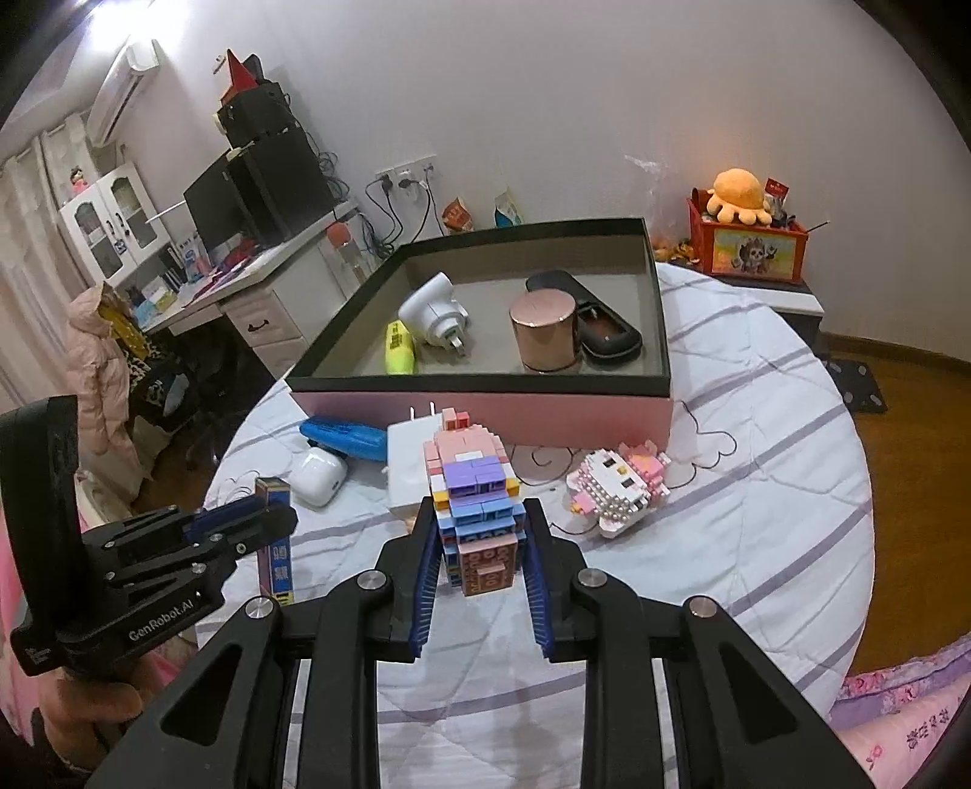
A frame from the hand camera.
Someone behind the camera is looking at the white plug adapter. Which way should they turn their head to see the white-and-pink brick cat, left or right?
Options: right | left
right
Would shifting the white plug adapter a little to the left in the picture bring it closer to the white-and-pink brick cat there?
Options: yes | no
no
